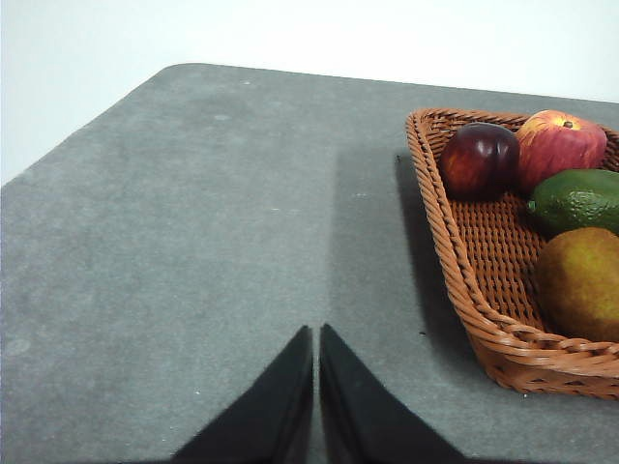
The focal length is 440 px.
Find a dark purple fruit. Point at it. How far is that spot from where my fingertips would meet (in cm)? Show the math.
Where the fingertips would meet: pixel (320, 337), depth ≈ 12.3 cm
Dark purple fruit: pixel (481, 159), depth ≈ 35.1 cm
Ahead = object depth − fingertip depth = 35.1 − 12.3 = 22.8 cm
Right of the fingertips ≈ 13.0 cm
Down from the fingertips ≈ -8.8 cm
Straight-line distance = √(ahead² + right² + down²) = √(22.8² + 13.0² + (-8.8)²) = 27.7 cm
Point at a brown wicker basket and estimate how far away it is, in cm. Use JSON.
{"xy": [464, 291], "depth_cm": 21.1}
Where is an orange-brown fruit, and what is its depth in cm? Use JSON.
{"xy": [582, 282], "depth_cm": 24.3}
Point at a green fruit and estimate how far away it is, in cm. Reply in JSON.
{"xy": [577, 198], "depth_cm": 31.3}
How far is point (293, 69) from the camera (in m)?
0.693
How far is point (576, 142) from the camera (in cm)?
34.4
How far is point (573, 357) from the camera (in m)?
0.186
